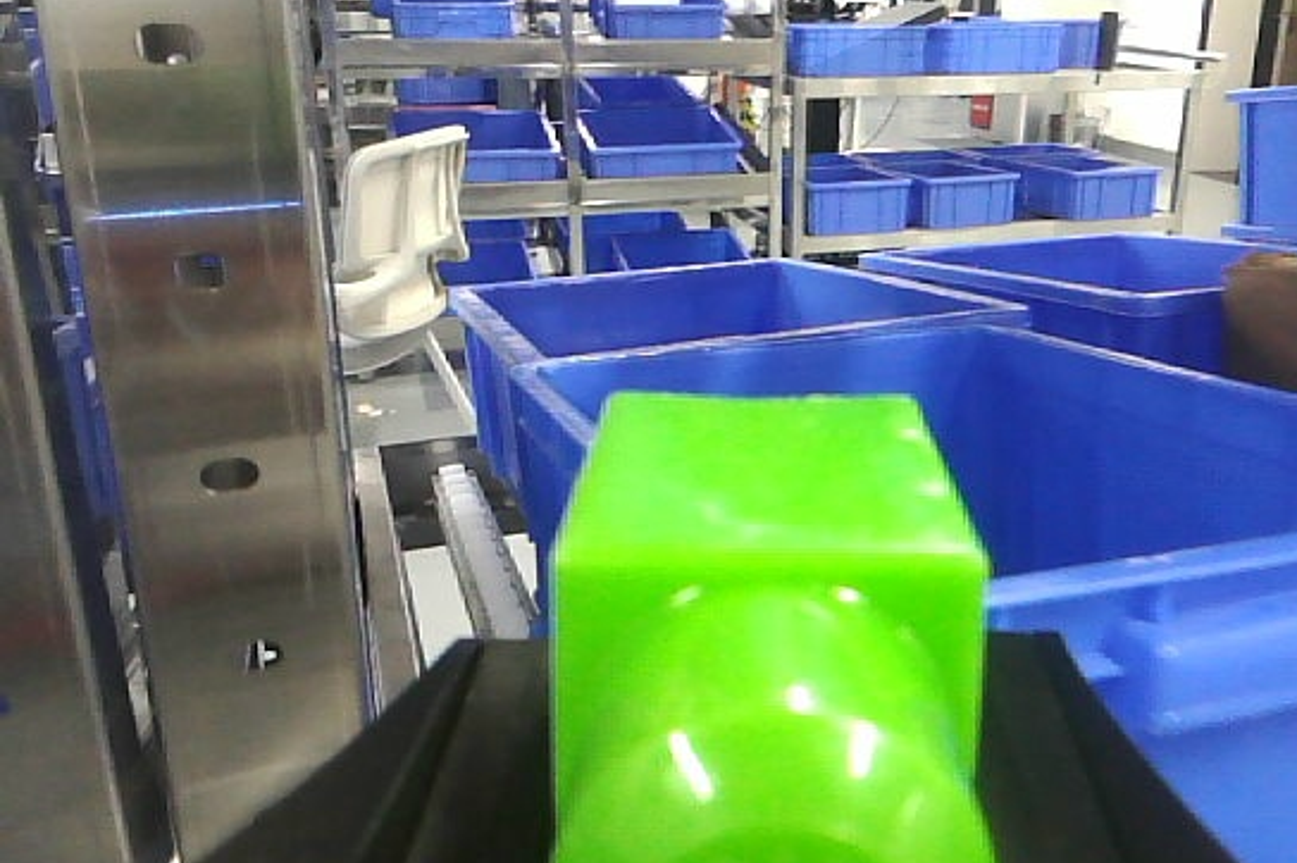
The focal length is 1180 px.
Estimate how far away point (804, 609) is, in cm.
9.0
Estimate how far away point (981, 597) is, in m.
0.09
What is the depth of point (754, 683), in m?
0.08
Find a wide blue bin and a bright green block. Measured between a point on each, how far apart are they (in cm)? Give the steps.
Wide blue bin: at (1238, 549), depth ≈ 34.5 cm
Bright green block: at (766, 549), depth ≈ 9.3 cm
Difference across the image ≈ 14.8 cm
Depth difference = 34.5 - 9.3 = 25.2 cm
Total distance = √(difference across the image² + depth difference²) = √(14.8² + 25.2²) = 29.2 cm
